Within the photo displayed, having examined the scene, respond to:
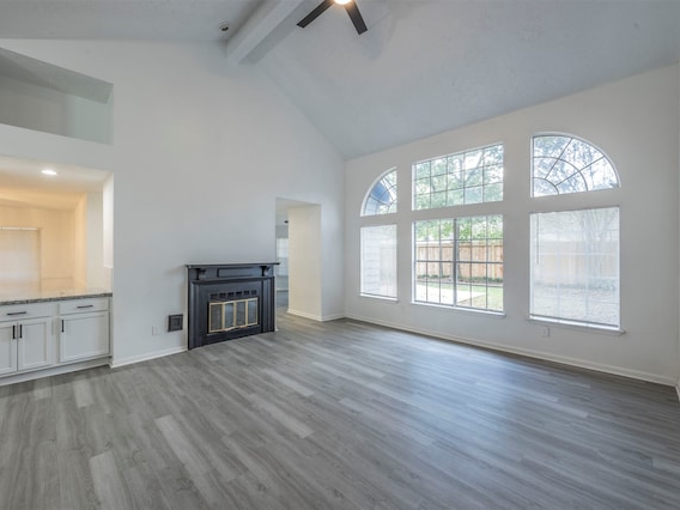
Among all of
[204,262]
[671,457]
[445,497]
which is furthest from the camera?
[204,262]

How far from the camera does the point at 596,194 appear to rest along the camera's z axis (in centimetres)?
370

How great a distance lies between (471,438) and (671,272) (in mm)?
2802

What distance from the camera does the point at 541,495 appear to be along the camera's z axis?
5.92 feet

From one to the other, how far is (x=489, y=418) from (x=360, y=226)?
13.3 feet

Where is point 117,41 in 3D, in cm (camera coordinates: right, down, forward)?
(-262, -252, 359)

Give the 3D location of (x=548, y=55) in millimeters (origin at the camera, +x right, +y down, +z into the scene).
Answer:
(2236, -2148, 3528)

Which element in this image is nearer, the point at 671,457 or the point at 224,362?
the point at 671,457

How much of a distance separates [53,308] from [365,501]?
143 inches

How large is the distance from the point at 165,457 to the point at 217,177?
3.61m

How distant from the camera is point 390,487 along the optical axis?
1.82m

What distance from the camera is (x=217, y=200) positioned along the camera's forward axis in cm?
455

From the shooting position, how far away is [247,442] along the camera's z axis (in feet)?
7.23

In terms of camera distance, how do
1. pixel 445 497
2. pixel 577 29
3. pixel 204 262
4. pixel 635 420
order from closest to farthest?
pixel 445 497 < pixel 635 420 < pixel 577 29 < pixel 204 262

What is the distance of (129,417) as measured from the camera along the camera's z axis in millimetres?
2490

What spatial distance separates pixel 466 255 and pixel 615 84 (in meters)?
2.47

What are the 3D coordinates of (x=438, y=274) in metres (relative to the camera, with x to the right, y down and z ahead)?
(1.55, 0.31, 5.10)

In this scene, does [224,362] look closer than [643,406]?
No

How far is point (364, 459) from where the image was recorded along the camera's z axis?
2058 mm

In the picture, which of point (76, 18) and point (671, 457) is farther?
point (76, 18)

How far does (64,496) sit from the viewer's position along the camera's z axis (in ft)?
5.44

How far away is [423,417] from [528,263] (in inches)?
103

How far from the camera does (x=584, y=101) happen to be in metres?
3.76
